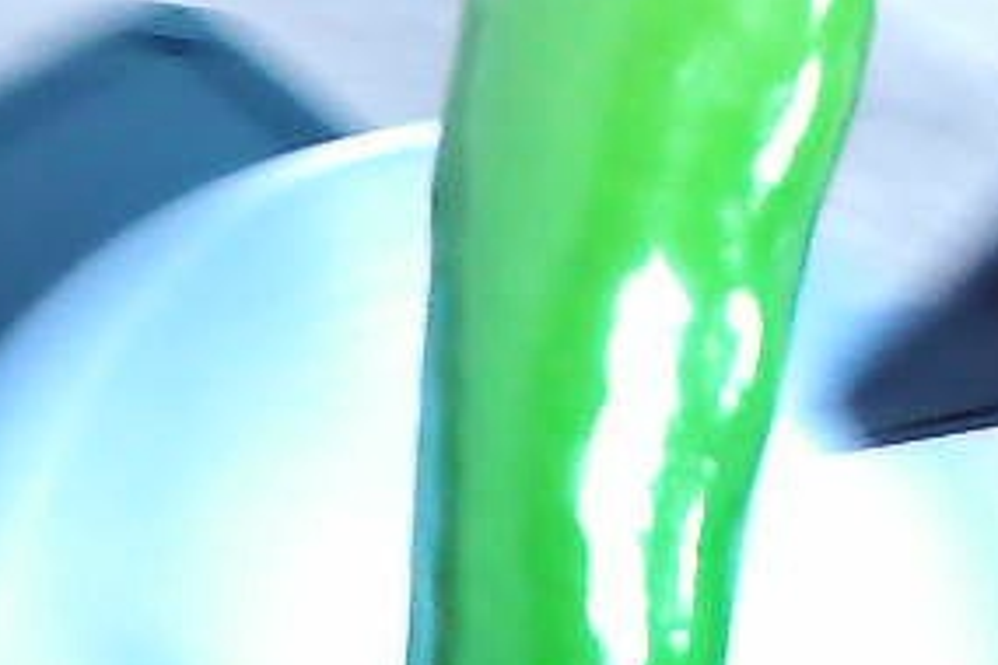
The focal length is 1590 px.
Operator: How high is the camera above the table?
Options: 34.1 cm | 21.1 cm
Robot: 34.1 cm
